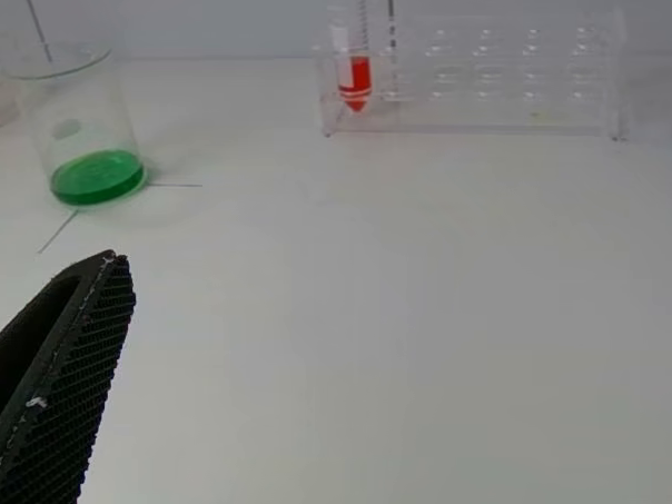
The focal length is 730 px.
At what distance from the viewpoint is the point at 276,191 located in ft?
1.801

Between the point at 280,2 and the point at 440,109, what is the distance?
249 mm

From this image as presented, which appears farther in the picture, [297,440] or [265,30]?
[265,30]

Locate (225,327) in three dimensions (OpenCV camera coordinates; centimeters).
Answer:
(-6.5, 4.5, 42.6)

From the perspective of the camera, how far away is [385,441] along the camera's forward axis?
0.345 metres

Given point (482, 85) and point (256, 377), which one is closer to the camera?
point (256, 377)

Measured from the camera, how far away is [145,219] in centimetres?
53.6

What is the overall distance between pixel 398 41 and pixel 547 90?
0.744 ft

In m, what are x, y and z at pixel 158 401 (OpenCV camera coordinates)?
(-0.094, 0.079, 0.382)

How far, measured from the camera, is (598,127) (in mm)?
567

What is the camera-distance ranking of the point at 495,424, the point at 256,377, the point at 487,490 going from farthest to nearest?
the point at 256,377 > the point at 495,424 > the point at 487,490

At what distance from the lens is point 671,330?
1.264 feet

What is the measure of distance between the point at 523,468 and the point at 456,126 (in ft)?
1.122

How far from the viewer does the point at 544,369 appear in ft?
1.221

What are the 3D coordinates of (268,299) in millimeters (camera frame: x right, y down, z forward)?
(-41, 30, 444)

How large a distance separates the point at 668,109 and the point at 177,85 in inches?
18.03

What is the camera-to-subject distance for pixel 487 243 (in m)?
0.468

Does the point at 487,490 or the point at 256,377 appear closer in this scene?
the point at 487,490

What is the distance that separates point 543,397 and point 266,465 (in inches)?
5.54

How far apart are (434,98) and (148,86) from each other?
1.042 ft

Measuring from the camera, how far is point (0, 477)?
0.079 m

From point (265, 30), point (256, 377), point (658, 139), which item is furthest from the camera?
point (265, 30)

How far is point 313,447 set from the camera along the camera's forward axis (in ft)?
1.134
